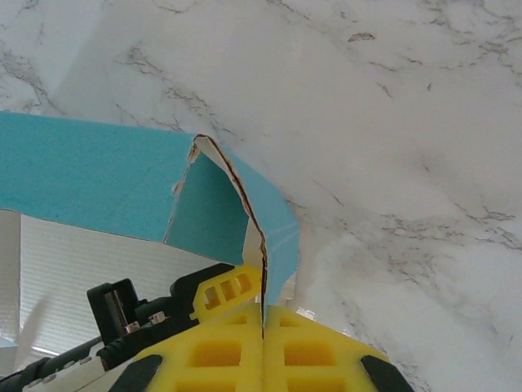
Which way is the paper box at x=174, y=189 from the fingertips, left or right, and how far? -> 0.021 meters to the left
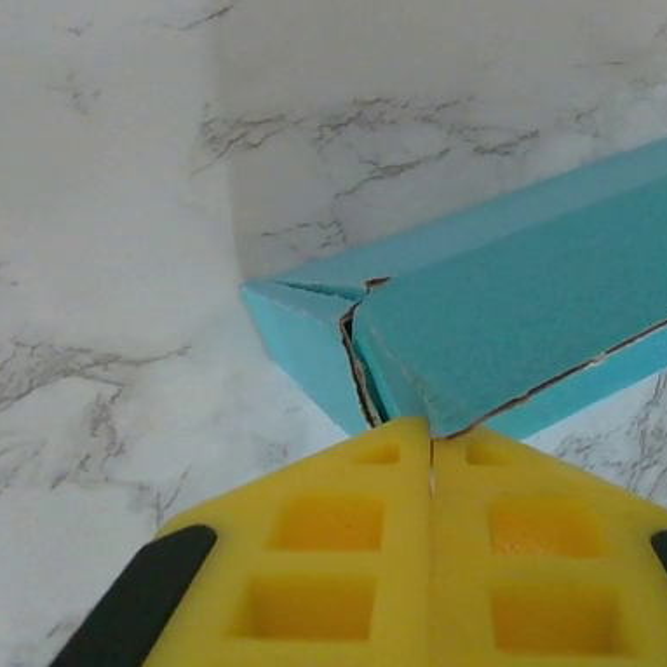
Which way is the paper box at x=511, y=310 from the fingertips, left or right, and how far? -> 0.012 meters to the right
